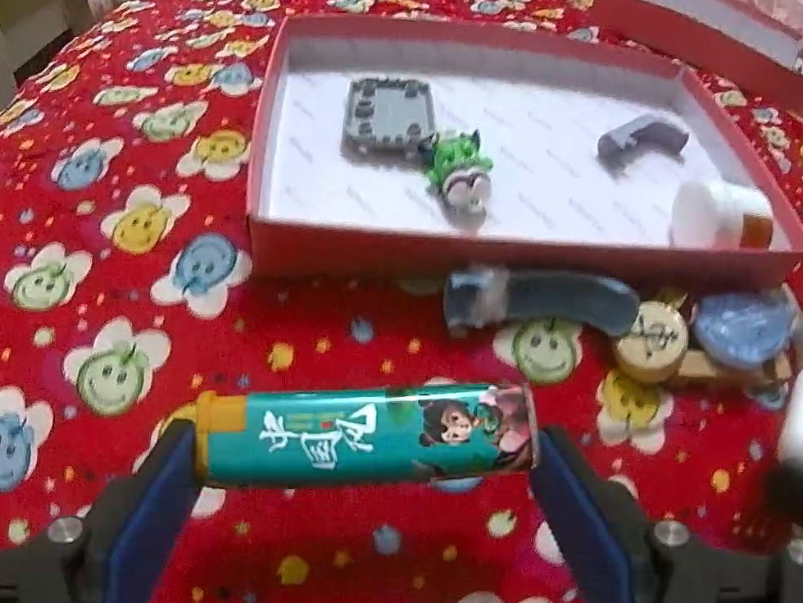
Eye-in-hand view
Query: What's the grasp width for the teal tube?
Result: 0.021 m.
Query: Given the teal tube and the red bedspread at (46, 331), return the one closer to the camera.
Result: The teal tube.
